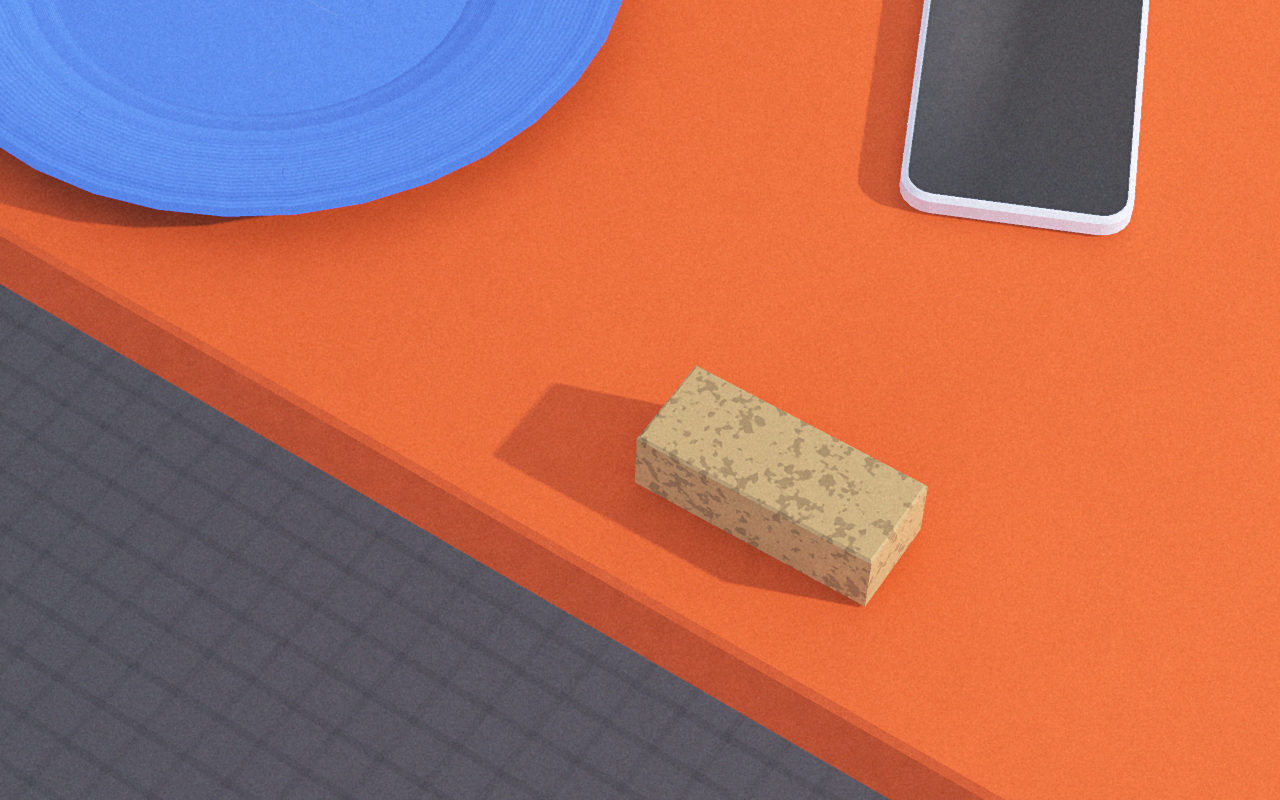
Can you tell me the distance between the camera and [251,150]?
0.930m

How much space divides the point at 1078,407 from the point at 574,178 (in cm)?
16.7

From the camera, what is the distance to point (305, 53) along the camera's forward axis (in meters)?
0.963

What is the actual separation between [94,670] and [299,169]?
103.5 cm

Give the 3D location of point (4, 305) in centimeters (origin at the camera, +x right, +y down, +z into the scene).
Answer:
(-42.2, -6.3, 207.3)

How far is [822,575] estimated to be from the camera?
85.1cm

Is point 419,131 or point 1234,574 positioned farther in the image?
point 419,131

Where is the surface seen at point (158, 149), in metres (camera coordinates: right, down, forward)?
(-0.143, -0.075, 0.928)

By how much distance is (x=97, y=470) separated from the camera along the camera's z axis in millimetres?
1995

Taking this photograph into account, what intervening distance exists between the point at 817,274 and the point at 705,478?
0.320ft

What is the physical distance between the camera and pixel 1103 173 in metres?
0.936

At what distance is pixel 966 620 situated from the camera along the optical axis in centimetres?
84.9

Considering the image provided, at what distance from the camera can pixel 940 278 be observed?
0.921 meters

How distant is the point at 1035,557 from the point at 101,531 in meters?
1.193

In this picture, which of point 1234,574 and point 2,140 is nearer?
point 1234,574

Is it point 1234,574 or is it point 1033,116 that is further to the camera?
point 1033,116

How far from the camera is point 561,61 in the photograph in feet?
3.119

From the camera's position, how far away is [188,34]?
0.966 meters

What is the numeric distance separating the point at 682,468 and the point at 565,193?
0.121 metres

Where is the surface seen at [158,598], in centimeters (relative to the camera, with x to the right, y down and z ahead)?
(-29.9, 12.3, 193.8)

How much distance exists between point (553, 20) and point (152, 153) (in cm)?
13.1
